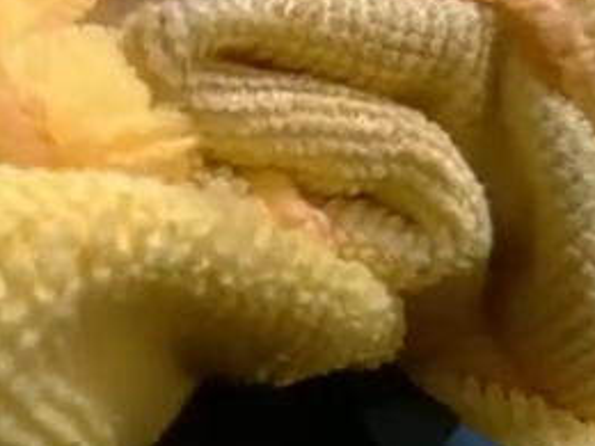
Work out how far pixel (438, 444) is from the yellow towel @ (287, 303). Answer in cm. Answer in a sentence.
The segment joining pixel (438, 444) and the yellow towel @ (287, 303) has a length of 1.9 centimeters.
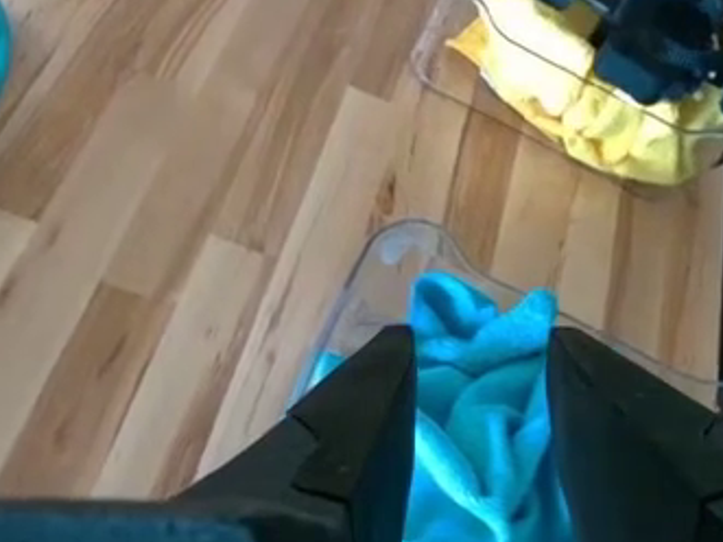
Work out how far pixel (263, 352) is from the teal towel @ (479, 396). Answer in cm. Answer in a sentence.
The segment joining pixel (263, 352) and the teal towel @ (479, 396) has a length of 13.5 centimeters.
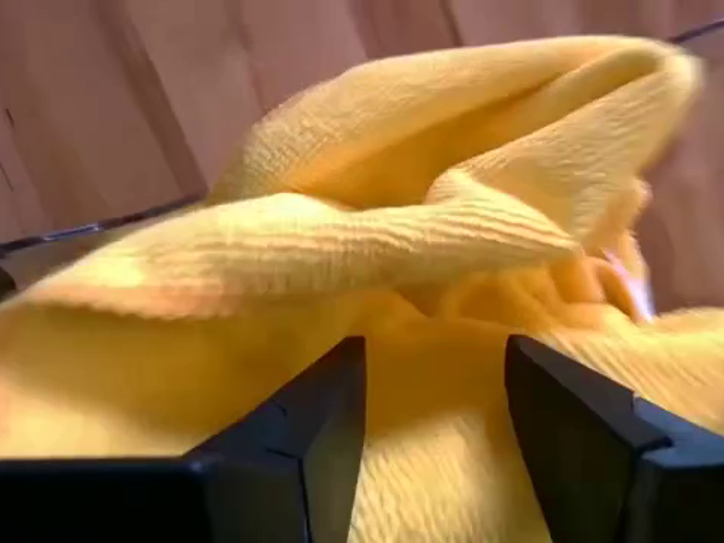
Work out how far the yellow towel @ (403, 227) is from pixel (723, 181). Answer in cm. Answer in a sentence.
The segment joining the yellow towel @ (403, 227) and pixel (723, 181) has a length of 23.0 centimeters.
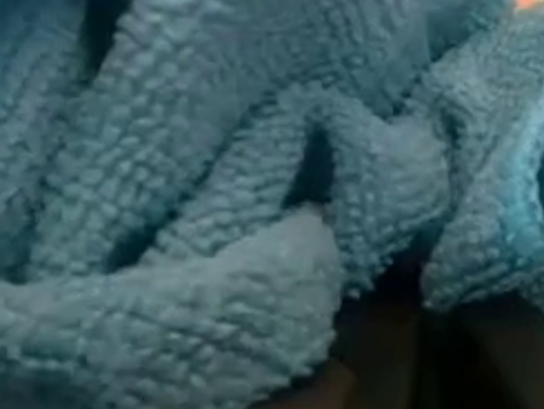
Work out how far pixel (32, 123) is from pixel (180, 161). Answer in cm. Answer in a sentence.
The segment joining pixel (32, 123) and pixel (180, 161) has a length of 1.6 centimeters.
